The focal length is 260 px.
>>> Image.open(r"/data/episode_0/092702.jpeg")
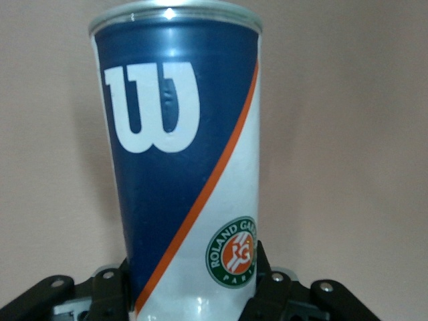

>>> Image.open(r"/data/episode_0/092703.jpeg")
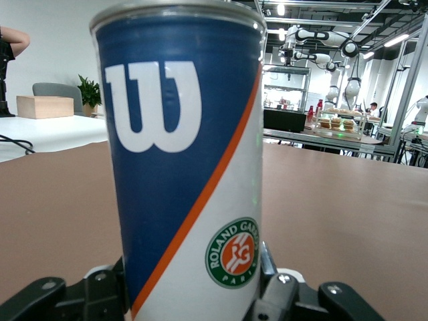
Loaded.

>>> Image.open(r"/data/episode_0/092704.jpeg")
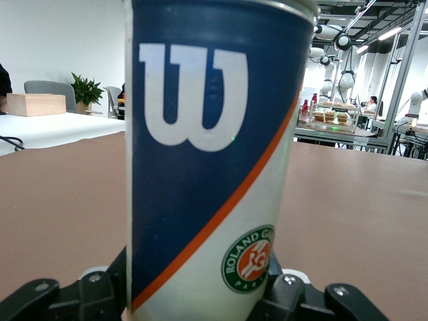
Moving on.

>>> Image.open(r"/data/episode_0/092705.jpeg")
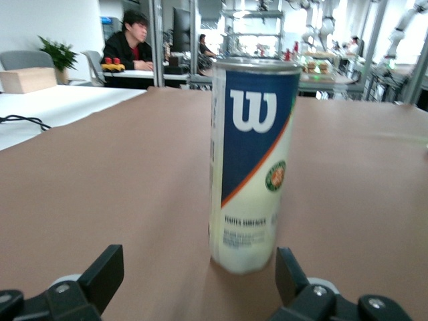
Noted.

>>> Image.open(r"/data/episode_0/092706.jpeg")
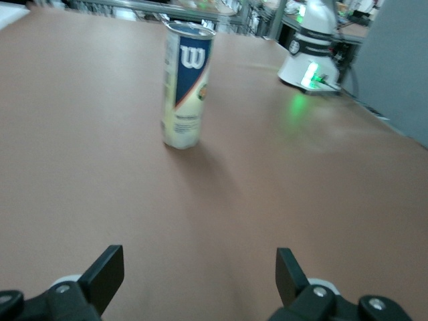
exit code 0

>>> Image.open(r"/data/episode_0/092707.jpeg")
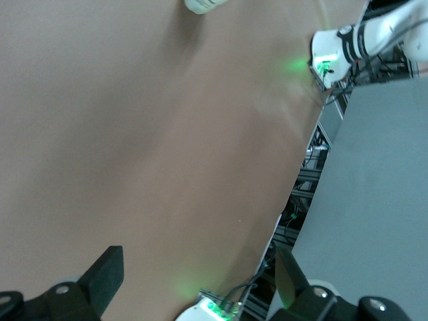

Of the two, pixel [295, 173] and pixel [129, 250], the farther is pixel [295, 173].
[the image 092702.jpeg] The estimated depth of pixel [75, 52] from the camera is 149 millimetres.
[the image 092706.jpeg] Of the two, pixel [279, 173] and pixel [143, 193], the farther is pixel [279, 173].
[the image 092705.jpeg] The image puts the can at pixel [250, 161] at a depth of 212 millimetres.
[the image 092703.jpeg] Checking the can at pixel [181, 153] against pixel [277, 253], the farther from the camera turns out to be pixel [277, 253].
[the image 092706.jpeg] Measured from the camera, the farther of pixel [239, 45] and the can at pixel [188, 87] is pixel [239, 45].
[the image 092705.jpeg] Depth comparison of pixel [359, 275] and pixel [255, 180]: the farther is pixel [359, 275].
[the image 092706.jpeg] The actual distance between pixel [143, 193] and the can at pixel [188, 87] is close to 183 millimetres.
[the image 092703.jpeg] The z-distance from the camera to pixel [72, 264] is 267 millimetres.
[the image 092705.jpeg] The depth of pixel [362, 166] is 539 millimetres.
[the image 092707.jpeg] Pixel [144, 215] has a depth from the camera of 554 millimetres.
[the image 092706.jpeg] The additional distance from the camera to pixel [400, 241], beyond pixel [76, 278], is 144 millimetres.
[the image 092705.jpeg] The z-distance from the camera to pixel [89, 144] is 607 millimetres.
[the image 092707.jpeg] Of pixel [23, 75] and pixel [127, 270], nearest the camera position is pixel [23, 75].
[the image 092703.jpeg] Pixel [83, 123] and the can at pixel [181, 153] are 1248 millimetres apart.
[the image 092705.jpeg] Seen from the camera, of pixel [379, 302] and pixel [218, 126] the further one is pixel [218, 126].
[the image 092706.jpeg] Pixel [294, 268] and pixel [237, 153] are 408 millimetres apart.
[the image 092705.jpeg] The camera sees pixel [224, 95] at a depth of 199 millimetres.
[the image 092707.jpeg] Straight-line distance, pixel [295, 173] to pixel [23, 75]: 834 millimetres.
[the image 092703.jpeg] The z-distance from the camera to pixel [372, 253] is 358 millimetres.
